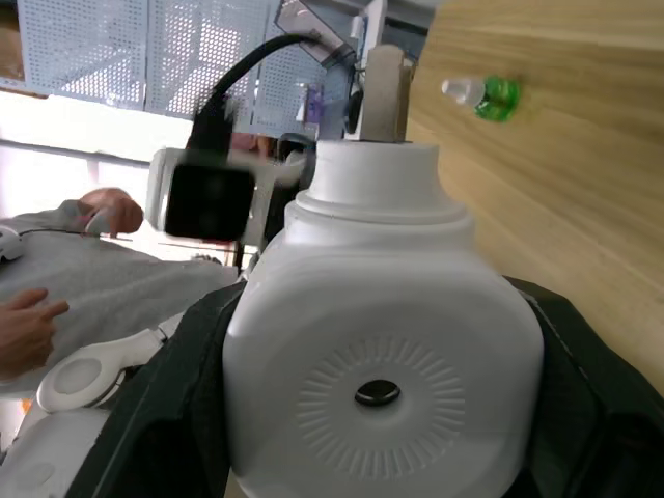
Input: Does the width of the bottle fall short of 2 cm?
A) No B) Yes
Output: A) No
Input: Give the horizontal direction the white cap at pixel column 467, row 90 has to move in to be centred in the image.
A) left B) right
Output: A) left
